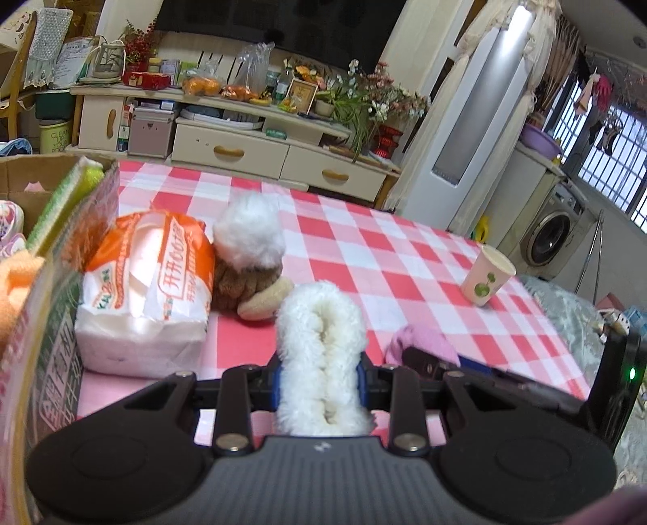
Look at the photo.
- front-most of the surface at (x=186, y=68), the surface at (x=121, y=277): the surface at (x=121, y=277)
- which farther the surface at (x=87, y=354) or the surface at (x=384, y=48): the surface at (x=384, y=48)
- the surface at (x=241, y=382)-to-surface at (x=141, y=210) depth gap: 0.226 metres
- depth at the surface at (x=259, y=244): 0.213 metres
